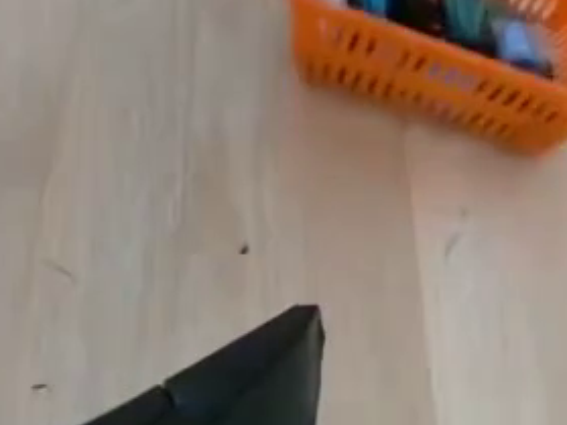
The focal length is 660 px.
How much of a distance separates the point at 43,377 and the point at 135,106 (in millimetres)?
109

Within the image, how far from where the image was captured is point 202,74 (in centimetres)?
29.5

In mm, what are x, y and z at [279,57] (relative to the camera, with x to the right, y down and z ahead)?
(0, -70, 306)

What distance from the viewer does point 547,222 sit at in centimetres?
28.6

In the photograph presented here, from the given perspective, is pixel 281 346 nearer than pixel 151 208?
Yes

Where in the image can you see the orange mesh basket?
(460, 21)

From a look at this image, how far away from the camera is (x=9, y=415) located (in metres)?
0.22

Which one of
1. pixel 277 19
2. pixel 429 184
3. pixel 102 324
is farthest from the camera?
pixel 277 19

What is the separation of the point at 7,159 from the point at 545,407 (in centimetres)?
22.0

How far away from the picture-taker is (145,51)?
29.5cm

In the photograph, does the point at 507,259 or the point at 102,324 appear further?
the point at 507,259

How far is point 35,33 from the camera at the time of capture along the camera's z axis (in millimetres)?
291

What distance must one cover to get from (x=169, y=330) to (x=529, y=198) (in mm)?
166

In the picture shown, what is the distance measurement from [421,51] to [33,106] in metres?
0.15

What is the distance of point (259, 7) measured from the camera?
0.32m

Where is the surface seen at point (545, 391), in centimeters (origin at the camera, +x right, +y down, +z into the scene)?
(10.4, 7.2, 24.7)

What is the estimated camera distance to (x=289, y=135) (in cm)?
28.7

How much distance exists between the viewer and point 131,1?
1.007 feet
